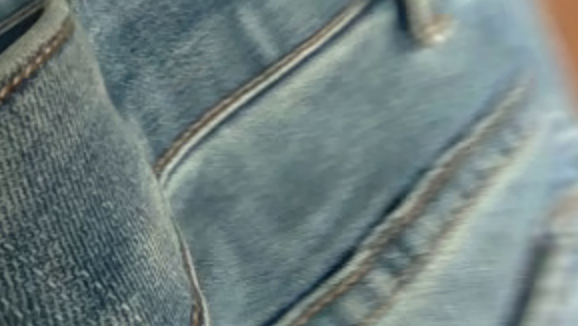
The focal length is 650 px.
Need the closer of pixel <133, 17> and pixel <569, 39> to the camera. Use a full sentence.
When pixel <133, 17> and pixel <569, 39> are compared by distance to the camera, the closer is pixel <133, 17>.
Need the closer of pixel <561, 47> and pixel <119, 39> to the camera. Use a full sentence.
When pixel <561, 47> and pixel <119, 39> are compared by distance to the camera, the closer is pixel <119, 39>.
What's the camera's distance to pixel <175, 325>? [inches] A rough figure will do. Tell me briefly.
Pixel <175, 325> appears at a camera distance of 3 inches.
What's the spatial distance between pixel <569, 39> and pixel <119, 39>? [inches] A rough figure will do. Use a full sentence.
The direct distance between pixel <569, 39> and pixel <119, 39> works out to 8 inches.
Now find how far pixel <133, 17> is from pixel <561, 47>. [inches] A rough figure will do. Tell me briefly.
Pixel <561, 47> and pixel <133, 17> sit about 7 inches from each other.
